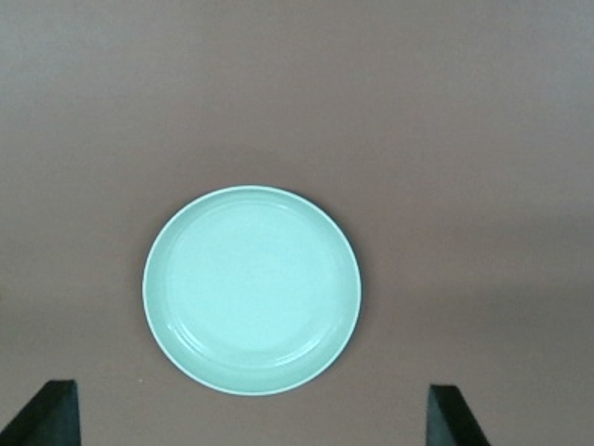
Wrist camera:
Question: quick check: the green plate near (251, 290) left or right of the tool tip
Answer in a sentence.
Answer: Pretty sure it's left.

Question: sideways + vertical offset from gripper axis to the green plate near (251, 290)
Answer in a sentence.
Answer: Move the gripper 2.9 cm to the left and 8.8 cm down.

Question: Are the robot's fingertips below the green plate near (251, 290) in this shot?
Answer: Yes.

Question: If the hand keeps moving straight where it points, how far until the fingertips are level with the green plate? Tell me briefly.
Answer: 38.9 cm or so.

